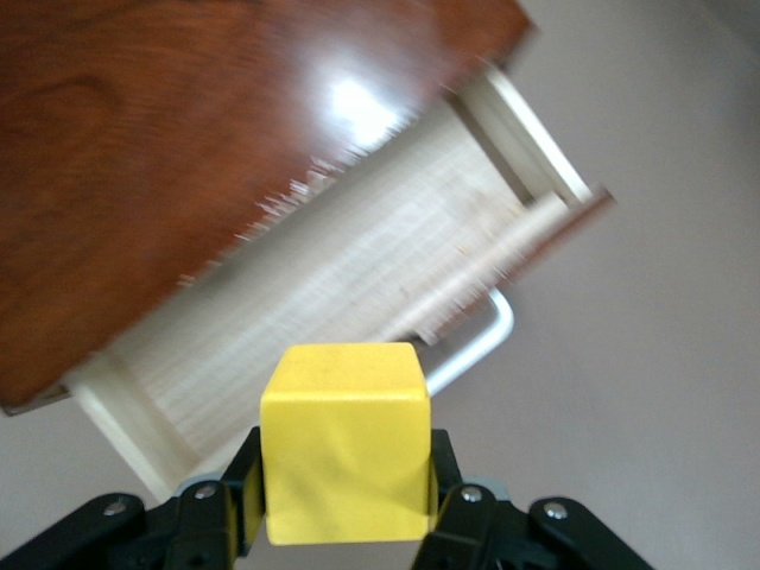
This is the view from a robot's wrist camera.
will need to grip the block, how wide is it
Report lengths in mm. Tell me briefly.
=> 50mm, roughly.
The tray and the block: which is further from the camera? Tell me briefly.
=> I think the tray.
